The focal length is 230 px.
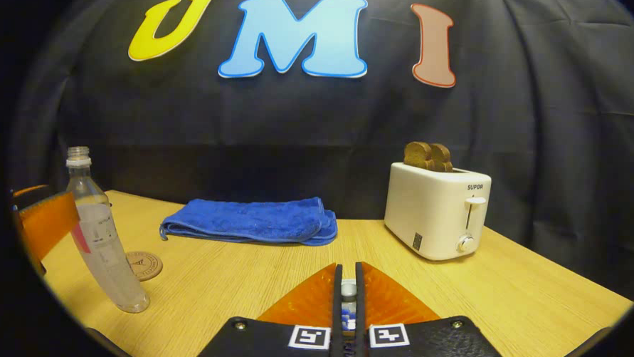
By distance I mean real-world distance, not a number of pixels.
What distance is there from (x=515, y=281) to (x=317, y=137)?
51.0 centimetres

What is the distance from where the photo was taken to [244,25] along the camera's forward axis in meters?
0.439

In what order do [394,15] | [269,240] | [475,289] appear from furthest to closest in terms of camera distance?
1. [394,15]
2. [269,240]
3. [475,289]

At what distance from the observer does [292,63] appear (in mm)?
467

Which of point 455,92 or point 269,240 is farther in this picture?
point 455,92

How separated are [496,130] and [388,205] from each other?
417 mm

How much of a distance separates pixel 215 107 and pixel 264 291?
0.451 m

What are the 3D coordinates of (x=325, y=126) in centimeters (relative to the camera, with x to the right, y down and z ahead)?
(1.8, -13.3, 50.4)

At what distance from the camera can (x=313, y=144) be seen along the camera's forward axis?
0.512 m

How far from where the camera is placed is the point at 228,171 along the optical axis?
0.527 metres

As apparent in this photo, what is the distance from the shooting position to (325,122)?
501mm

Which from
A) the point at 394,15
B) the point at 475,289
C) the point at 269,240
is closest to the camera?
the point at 475,289

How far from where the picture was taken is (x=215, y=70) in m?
0.461

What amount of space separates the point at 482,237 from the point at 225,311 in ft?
1.679

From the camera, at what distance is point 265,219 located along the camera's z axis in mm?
456

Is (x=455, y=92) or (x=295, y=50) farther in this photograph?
(x=455, y=92)

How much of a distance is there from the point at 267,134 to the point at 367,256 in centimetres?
36.0

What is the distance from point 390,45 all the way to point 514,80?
413mm

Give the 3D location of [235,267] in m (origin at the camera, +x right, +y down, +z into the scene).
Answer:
(-0.130, 0.157, 0.316)

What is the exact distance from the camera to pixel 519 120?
17.31 inches

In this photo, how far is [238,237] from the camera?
0.405 metres

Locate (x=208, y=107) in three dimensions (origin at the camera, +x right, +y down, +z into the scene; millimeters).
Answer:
(-267, -188, 483)

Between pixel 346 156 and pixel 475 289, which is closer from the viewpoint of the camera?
pixel 475 289
